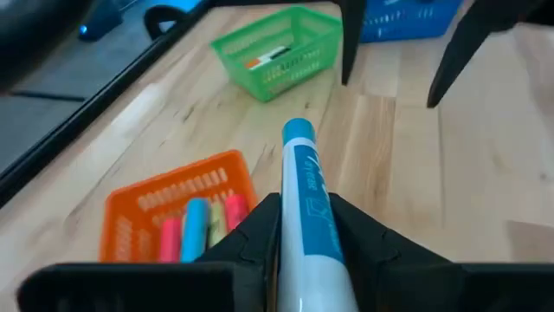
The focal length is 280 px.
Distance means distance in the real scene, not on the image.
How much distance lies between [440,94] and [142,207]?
233mm

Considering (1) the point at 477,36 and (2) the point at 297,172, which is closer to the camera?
(2) the point at 297,172

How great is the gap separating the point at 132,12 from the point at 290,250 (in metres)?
4.117

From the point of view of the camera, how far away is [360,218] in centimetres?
8.2

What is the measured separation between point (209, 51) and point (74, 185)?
29.7cm

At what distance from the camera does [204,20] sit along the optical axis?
58.9 cm

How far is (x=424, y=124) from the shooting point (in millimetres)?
295

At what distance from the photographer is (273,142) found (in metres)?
0.314

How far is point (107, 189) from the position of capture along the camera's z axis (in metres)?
0.306

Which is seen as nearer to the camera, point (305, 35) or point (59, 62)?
point (305, 35)

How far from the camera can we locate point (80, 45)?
2.891m

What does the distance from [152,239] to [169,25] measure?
0.482 m

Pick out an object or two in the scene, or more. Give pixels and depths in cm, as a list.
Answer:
- blue marker (303,195): 9.0 cm

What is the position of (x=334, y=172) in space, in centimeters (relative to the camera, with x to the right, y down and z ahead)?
(5.4, 1.3, 27.3)

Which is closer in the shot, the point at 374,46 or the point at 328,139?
the point at 328,139

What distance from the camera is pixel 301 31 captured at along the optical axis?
1.387ft

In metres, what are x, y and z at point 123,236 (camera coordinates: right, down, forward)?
(-0.119, 0.059, 0.213)

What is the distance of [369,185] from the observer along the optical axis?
257 millimetres
